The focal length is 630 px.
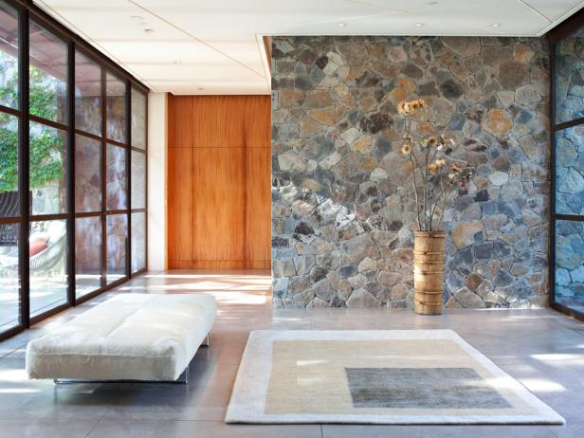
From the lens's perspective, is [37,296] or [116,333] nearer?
[116,333]

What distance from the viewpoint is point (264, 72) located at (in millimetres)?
8078

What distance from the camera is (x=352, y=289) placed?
6.45 meters

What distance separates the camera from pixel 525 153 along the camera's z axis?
640 centimetres

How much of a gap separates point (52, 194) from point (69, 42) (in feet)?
5.33

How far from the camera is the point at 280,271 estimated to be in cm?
645

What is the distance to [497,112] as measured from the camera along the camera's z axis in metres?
6.41

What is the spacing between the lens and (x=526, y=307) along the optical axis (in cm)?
642

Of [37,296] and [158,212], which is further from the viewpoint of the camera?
[158,212]

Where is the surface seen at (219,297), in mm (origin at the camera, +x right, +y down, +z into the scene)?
(-819, 883, 7152)

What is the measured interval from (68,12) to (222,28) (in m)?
1.38

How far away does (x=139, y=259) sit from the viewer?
30.6ft

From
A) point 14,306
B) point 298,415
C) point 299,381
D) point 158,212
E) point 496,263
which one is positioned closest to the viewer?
point 298,415

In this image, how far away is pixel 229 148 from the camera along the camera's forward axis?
1009 centimetres

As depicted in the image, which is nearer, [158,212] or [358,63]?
[358,63]

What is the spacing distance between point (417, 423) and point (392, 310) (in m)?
3.23

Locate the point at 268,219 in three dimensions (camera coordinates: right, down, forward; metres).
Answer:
(-0.37, 0.01, 10.07)

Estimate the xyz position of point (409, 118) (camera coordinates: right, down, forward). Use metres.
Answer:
(1.19, -1.01, 6.41)

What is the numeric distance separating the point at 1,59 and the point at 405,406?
156 inches

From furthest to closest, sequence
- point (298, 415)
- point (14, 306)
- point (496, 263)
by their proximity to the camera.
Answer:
point (496, 263)
point (14, 306)
point (298, 415)

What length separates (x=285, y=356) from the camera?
4.42 meters

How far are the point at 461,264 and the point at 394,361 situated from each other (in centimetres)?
241

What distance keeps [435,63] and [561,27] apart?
1207 mm
